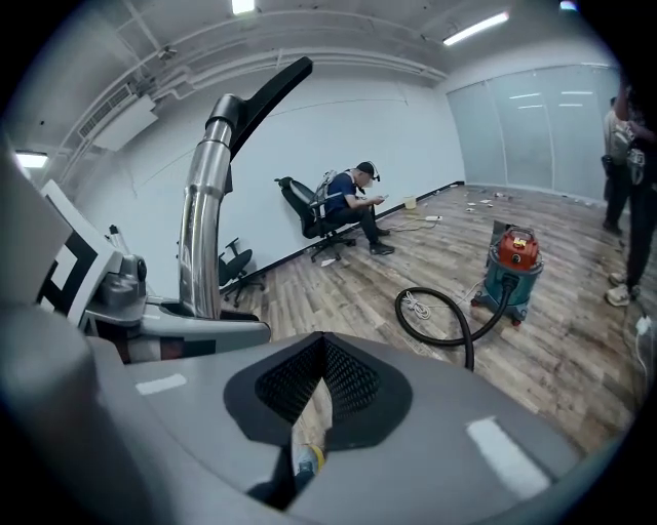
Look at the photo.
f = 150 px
camera proximity the surface at [387, 214] vs the surface at [356, 242]	the surface at [356, 242]
the surface at [278, 143] camera distance	6.1 ft
straight-line distance the surface at [393, 173] to the surface at [219, 246]	10.5 ft
the surface at [188, 228] z-depth	0.3 ft
